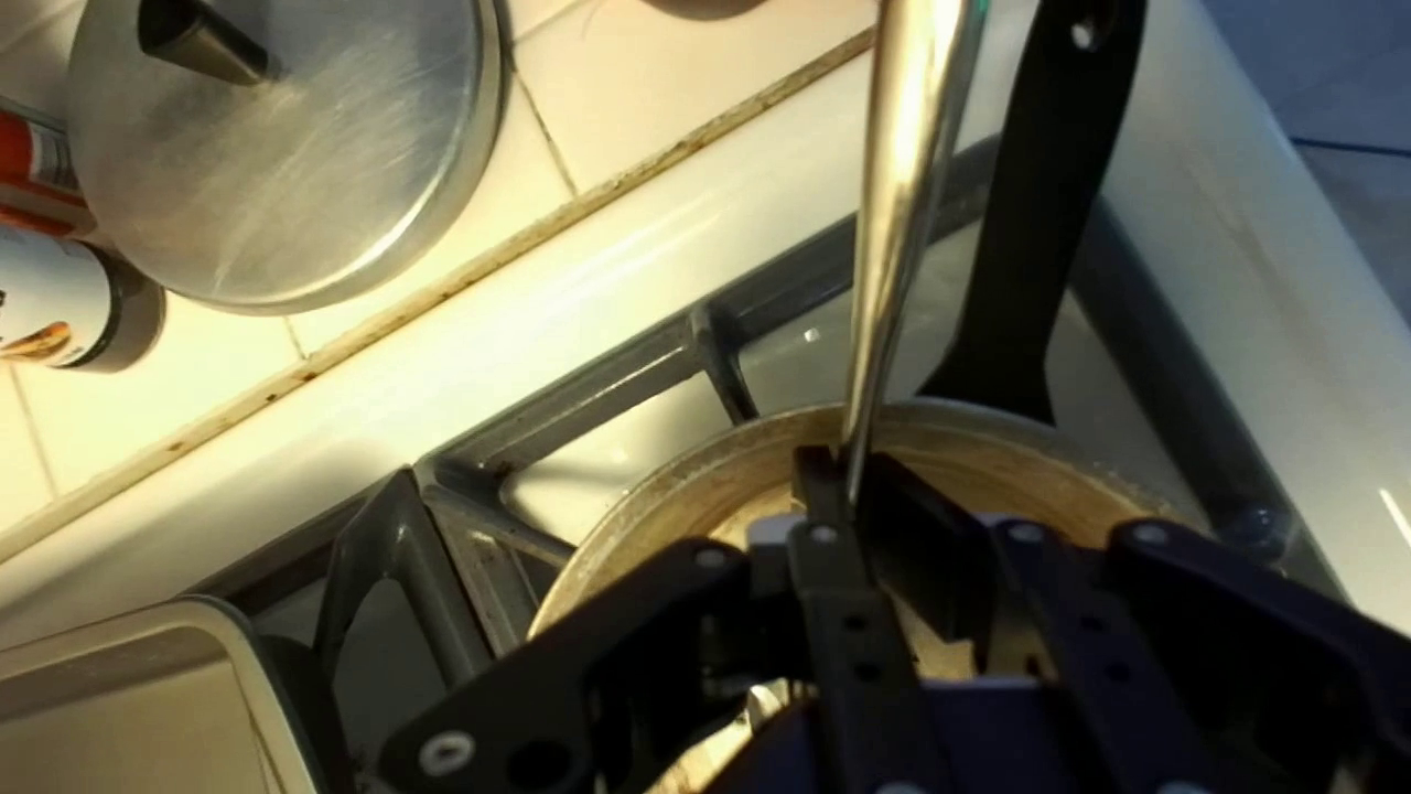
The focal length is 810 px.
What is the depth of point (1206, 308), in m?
0.229
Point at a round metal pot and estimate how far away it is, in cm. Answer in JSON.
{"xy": [623, 518], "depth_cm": 17.1}
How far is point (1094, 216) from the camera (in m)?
0.237
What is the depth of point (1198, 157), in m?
0.230
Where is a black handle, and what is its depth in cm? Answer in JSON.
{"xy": [1025, 233], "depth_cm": 16.7}
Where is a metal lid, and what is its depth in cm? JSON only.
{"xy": [321, 156], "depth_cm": 26.1}
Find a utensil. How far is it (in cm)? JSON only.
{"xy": [896, 188], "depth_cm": 11.5}
